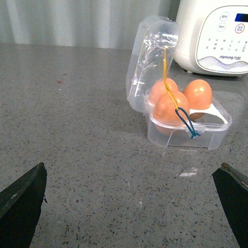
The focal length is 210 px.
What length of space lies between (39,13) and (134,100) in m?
0.617

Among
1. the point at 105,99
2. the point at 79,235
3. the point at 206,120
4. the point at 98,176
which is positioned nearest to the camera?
the point at 79,235

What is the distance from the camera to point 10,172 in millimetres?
202

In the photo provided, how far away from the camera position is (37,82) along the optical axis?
0.417 metres

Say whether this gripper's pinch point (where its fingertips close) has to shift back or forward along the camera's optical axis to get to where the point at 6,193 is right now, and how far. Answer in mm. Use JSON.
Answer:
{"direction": "back", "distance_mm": 28}

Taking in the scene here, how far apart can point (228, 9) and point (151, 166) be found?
374mm

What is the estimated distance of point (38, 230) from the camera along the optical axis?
15.5 cm

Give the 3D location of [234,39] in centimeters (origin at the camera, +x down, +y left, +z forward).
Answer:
(-17.6, -23.1, 44.6)

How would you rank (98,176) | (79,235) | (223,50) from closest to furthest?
(79,235), (98,176), (223,50)

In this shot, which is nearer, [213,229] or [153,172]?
[213,229]

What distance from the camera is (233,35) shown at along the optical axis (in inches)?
17.42

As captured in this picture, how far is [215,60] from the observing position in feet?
1.541

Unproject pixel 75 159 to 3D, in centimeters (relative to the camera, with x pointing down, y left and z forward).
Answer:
(3.9, 5.4, 22.6)

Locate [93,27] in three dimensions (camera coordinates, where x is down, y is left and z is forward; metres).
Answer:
(-0.326, 0.103, 0.694)

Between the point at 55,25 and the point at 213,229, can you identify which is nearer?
the point at 213,229

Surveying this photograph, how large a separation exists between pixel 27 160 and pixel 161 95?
0.563 ft

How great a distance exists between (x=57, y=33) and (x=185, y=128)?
0.640 metres

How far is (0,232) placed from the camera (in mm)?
63

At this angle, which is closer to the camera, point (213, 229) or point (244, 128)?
point (213, 229)

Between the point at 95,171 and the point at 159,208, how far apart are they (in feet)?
0.237

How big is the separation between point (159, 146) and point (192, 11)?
1.166 feet

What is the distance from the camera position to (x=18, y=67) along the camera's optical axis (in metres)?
0.489

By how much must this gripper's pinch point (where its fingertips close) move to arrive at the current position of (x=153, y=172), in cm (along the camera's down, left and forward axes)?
(2.8, -2.8, 11.8)

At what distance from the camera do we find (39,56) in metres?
0.610

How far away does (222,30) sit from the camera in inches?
17.23

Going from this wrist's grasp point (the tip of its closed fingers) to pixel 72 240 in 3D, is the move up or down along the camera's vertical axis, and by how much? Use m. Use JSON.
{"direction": "down", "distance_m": 0.065}

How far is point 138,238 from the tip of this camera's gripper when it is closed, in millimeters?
85
